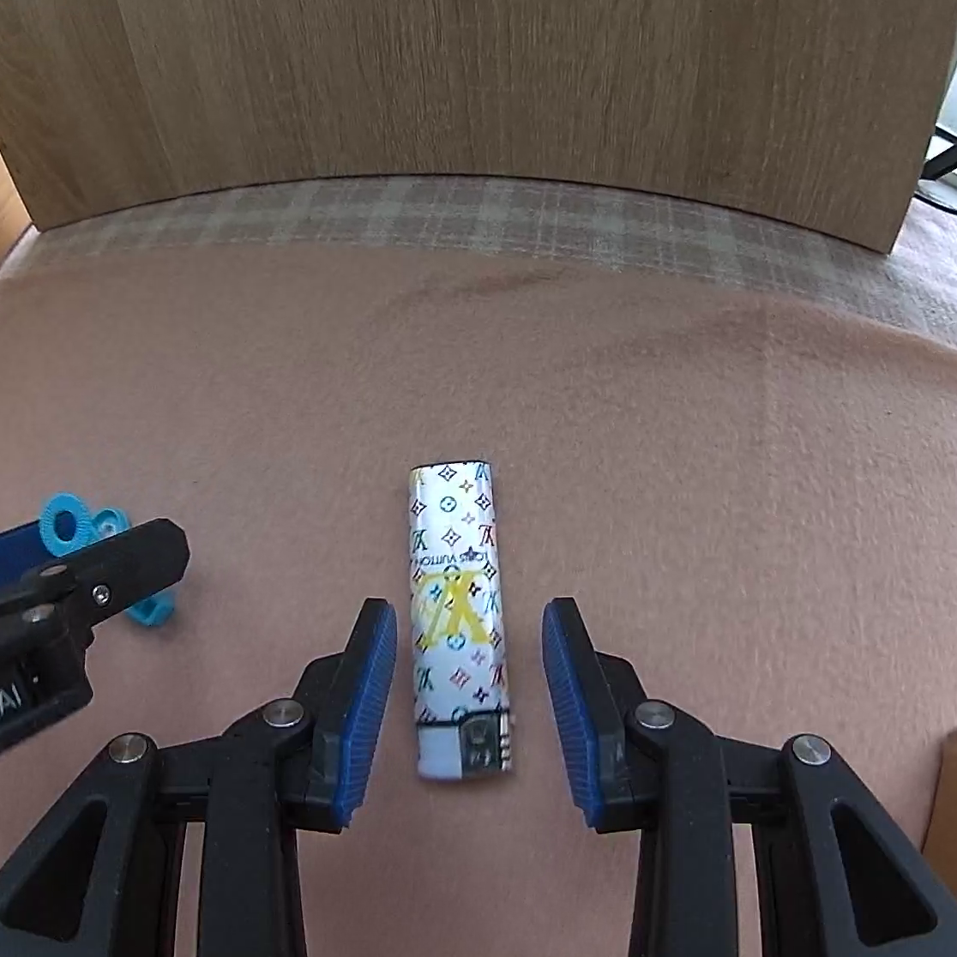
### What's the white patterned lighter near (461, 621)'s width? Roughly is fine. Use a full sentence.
Side to side, the width of the white patterned lighter near (461, 621) is about 2 centimetres.

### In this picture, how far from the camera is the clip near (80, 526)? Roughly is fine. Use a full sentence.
The camera sees the clip near (80, 526) at a depth of 13 centimetres.

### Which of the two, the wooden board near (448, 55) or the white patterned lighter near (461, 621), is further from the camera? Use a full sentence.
When the wooden board near (448, 55) and the white patterned lighter near (461, 621) are compared by camera distance, the farther is the wooden board.

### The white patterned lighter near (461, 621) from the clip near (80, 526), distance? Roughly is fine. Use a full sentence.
The distance of the white patterned lighter near (461, 621) from the clip near (80, 526) is about 12 centimetres.

